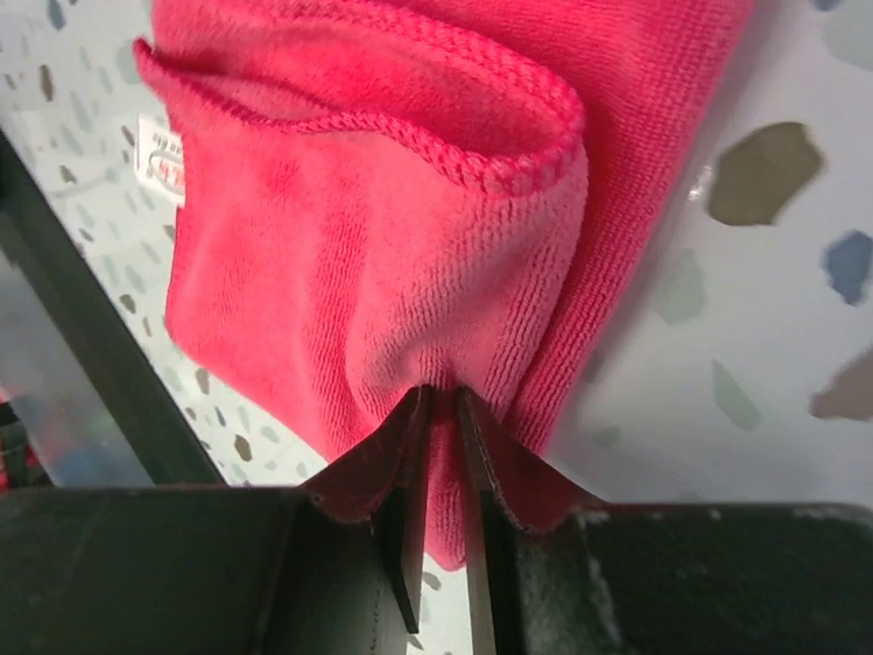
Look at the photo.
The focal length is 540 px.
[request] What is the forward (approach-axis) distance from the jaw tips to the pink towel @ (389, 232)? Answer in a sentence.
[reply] Looking down the gripper's axis, the fingertips are behind the pink towel @ (389, 232) by 2.1 cm.
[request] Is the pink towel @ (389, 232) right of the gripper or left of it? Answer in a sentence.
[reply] Measured against the claw, the pink towel @ (389, 232) lies left.
